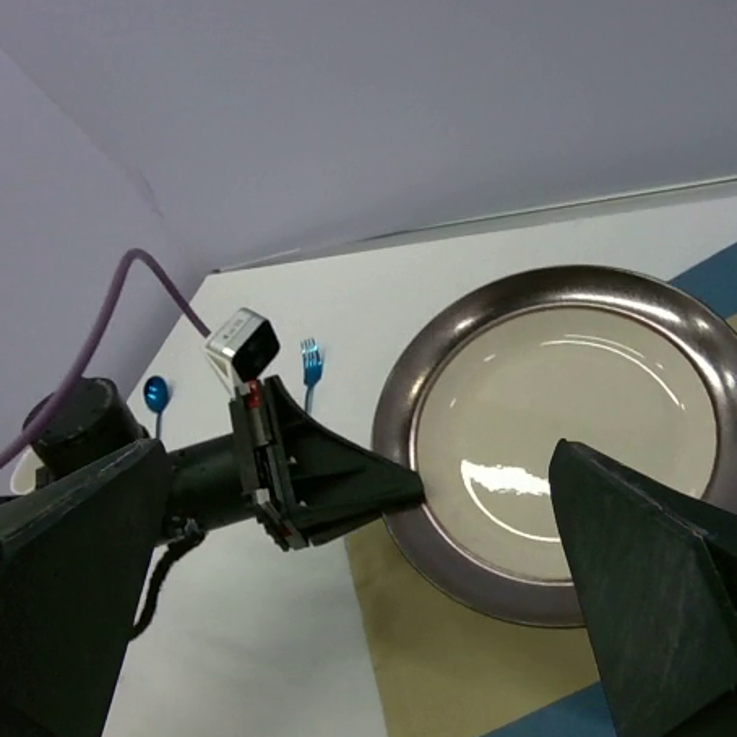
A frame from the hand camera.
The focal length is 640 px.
To reach the plate @ x=604, y=357, the placemat @ x=474, y=682 would have to move horizontally in the image, toward the right.
In image terms, the vertical direction the plate @ x=604, y=357 must move to reach the placemat @ x=474, y=682 is down.
